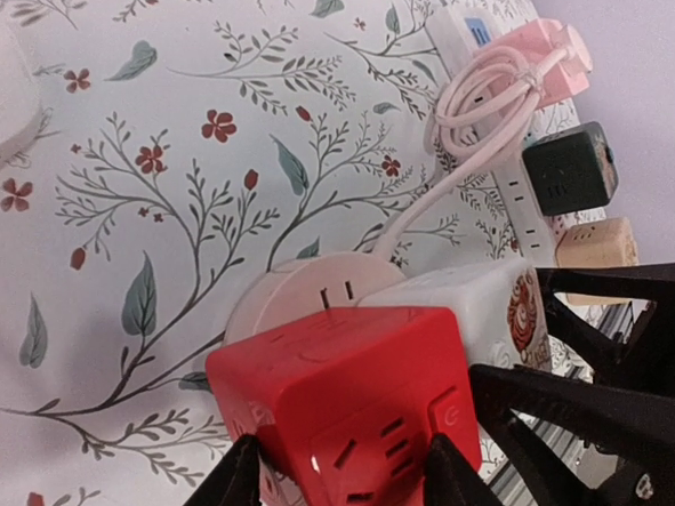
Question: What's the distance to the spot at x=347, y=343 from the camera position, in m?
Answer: The camera is 0.095 m from the spot at x=347, y=343.

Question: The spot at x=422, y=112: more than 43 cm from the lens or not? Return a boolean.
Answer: false

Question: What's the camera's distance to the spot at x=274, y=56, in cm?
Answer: Looks like 18.7 cm.

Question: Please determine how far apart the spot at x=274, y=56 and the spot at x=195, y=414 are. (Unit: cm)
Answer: That's roughly 17.7 cm.

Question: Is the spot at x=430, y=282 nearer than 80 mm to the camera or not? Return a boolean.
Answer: false

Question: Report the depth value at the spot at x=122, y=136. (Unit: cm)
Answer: It's roughly 13.9 cm from the lens.

